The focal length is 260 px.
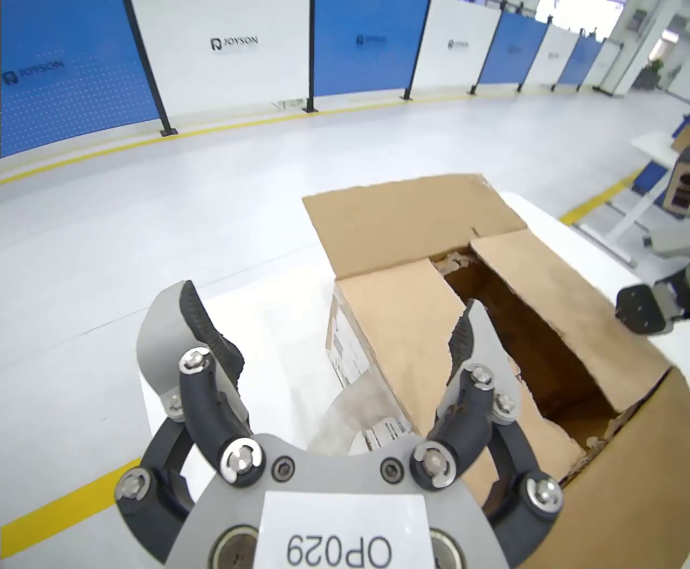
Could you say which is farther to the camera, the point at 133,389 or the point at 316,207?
the point at 133,389

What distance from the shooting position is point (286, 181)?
1847mm

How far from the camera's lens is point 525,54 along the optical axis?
11.261ft

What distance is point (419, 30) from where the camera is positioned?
2621 millimetres

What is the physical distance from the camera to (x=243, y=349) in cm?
38.2

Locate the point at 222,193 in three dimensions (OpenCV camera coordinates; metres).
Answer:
(-0.750, -0.649, 1.704)

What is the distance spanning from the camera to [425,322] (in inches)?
9.59

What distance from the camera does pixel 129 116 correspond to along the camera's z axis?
1.988 metres

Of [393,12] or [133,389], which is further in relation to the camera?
[393,12]

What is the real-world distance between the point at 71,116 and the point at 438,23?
3.679 m

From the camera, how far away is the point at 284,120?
2.512 meters

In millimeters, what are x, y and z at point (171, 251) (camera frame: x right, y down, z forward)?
(-881, -208, 1361)

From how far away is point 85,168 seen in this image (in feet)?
5.952

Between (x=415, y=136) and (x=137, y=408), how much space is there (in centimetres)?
293.3

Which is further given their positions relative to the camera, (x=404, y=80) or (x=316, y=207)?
(x=404, y=80)

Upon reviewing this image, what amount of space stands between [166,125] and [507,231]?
285.8cm

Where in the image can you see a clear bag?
(349, 425)

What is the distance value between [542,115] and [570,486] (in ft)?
15.769
